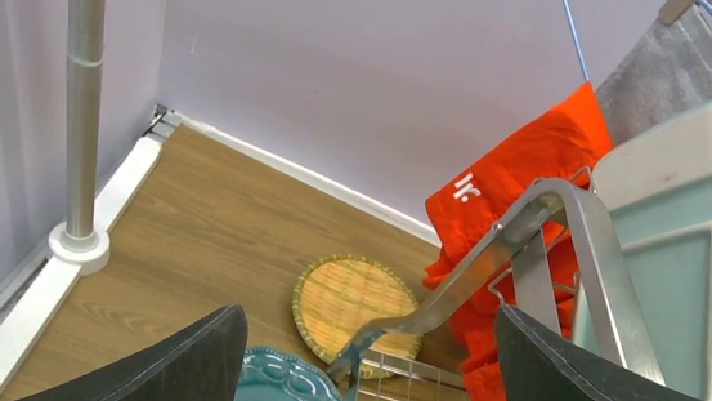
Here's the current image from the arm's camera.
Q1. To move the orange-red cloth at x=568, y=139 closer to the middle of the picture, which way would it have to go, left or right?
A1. left

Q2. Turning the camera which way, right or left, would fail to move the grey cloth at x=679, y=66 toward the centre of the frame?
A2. left

